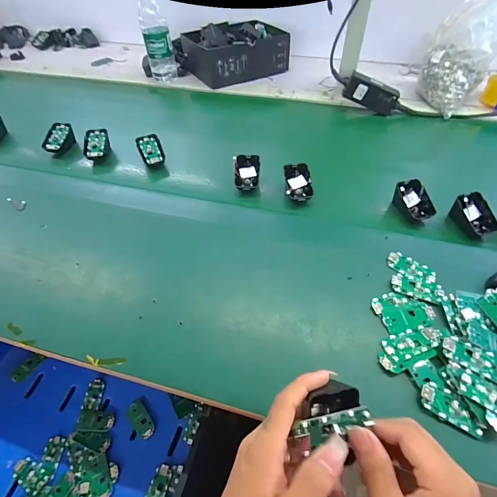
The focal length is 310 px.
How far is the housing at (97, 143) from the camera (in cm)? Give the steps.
Edges: (96, 129), (96, 162)
Actual size ≈ 6.6 cm
Size in pixels = 162 − 129 = 33 px
Depth = focal length × actual size ÷ size in pixels = 310 × 6.6 ÷ 33 = 62.0 cm
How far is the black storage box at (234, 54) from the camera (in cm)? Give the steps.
Edges: (184, 61), (290, 36)
Actual size ≈ 29.5 cm
Size in pixels = √((290 − 184)² + (61 − 36)²) = 109 px
Depth = focal length × actual size ÷ size in pixels = 310 × 29.5 ÷ 109 = 83.9 cm
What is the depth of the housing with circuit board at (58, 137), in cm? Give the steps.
Edges: (42, 142), (75, 142)
Actual size ≈ 6.9 cm
Size in pixels = 75 − 42 = 33 px
Depth = focal length × actual size ÷ size in pixels = 310 × 6.9 ÷ 33 = 64.8 cm
